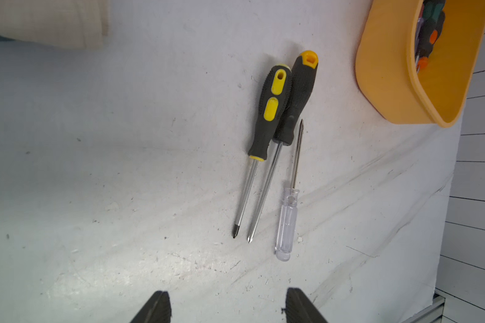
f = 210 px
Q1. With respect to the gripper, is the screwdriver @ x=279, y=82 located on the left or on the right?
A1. Looks like right.

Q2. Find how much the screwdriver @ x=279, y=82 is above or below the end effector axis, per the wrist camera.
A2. 7.6 cm up in the tool frame.

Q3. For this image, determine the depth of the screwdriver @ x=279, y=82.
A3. Looks like 18.2 cm.

